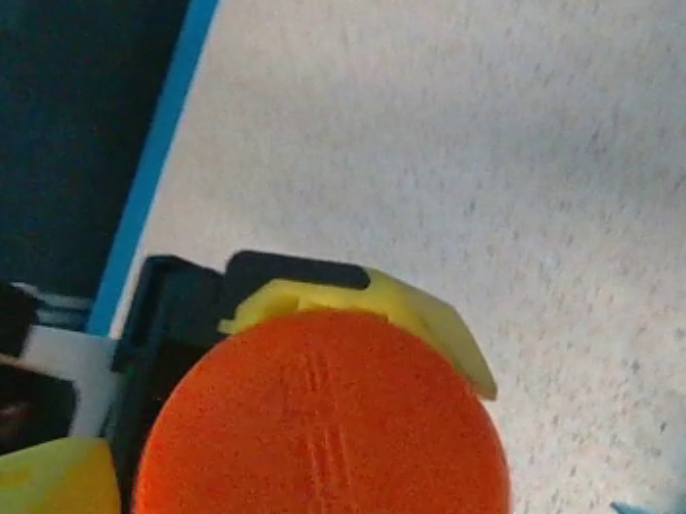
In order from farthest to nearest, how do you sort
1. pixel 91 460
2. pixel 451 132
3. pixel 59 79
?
pixel 59 79 → pixel 451 132 → pixel 91 460

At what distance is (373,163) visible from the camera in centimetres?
52.1

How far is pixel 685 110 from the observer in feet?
1.162

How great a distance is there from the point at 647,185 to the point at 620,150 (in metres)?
0.025

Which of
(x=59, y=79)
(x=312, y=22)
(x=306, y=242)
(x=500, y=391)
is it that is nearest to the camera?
(x=500, y=391)

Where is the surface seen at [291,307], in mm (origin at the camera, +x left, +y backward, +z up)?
(12, -192, -12)

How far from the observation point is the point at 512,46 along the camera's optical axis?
0.442 m

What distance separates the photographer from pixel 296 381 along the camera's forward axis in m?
0.108

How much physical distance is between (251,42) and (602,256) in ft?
1.337

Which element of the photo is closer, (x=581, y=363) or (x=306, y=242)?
(x=581, y=363)

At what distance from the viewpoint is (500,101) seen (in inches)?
17.43

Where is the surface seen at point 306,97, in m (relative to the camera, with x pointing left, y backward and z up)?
(0.028, -0.592, 0.124)

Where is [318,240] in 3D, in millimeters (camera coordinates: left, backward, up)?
(17, -554, 13)

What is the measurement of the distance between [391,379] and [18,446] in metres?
0.095

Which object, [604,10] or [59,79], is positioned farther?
[59,79]

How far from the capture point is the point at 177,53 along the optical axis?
0.793 m

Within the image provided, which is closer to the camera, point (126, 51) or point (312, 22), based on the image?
point (312, 22)

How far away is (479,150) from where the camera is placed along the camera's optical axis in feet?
1.478

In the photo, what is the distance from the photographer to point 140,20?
0.772m

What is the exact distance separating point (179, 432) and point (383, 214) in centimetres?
40.5

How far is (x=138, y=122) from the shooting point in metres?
0.807

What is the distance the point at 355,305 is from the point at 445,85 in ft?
1.070

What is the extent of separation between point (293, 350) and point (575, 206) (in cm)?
31.3
